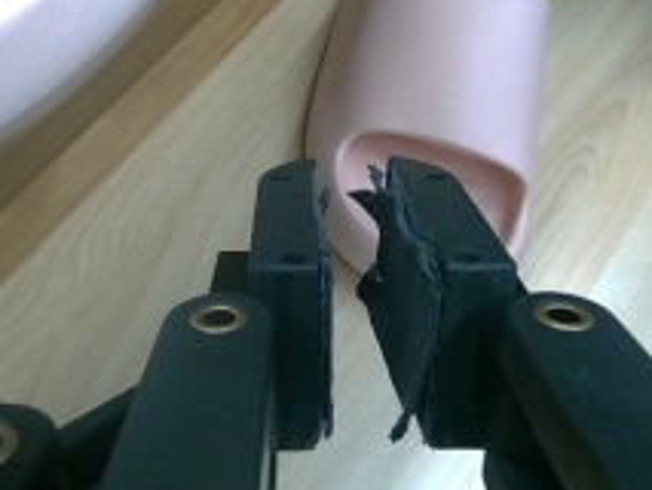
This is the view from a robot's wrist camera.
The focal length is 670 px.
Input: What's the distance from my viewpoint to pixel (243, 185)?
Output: around 0.322 m
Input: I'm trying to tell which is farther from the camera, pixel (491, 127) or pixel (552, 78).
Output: pixel (552, 78)
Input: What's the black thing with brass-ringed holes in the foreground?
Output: The gripper's two-fingered jaws
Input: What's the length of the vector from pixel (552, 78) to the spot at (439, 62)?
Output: around 0.117 m
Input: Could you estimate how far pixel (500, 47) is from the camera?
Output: around 0.276 m
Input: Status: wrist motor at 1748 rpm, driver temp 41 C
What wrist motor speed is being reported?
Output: 1748 rpm
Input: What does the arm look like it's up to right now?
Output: It looks like the open gripper is lining up to grab a pink slipper.
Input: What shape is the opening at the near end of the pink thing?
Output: It's a wide, rounded oval-like opening.
